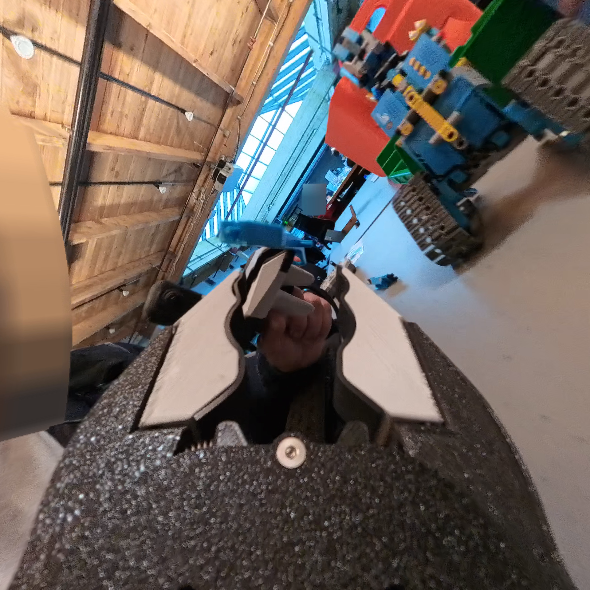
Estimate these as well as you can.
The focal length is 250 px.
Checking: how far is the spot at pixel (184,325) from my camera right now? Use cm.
The camera is 9.1 cm from the spot at pixel (184,325).
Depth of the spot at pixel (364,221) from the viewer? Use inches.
About 31.8 in from the camera.
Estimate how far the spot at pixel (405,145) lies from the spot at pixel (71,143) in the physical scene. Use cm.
About 331.7 cm, straight-line.
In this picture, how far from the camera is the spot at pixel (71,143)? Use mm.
Roughly 2336 mm from the viewpoint.
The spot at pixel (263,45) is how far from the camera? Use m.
That's 4.043 m.
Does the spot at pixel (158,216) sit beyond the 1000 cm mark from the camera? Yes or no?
no
